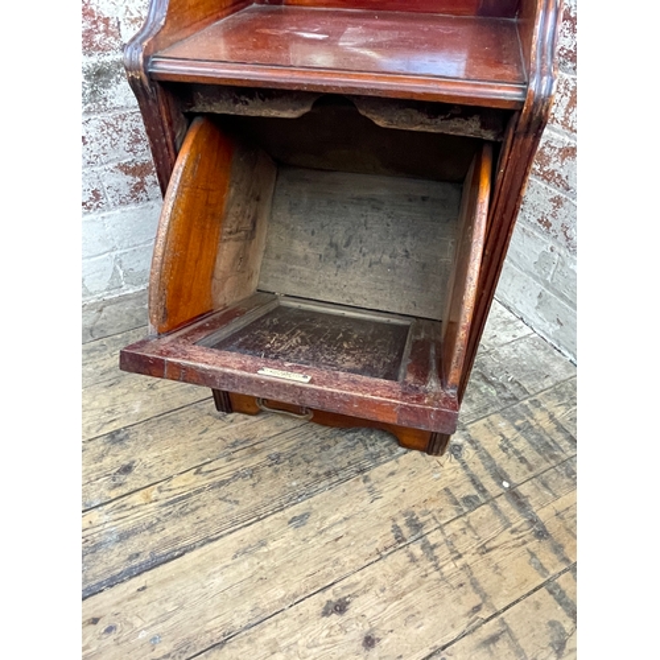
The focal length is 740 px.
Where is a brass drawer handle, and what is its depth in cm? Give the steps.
Position in the image: (288, 413)
Edges: (256, 404), (310, 416)
Span in the image = sqrt((310 - 256)^2 + (416 - 404)^2) = 55 px
Real span: about 7.3 cm
Distance from the camera = focal length * real span / span in the image = 740 * 7.3 / 55 = 98.2 cm
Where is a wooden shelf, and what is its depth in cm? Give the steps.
Position in the image: (355, 53)
Edges: (152, 56), (522, 61)
Span in the image = sqrt((522 - 152)^2 + (61 - 56)^2) = 370 px
Real span: about 37.5 cm
Distance from the camera = focal length * real span / span in the image = 740 * 37.5 / 370 = 75.0 cm
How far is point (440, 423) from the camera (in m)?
0.69
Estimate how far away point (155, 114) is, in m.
0.77
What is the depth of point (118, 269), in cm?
124.5
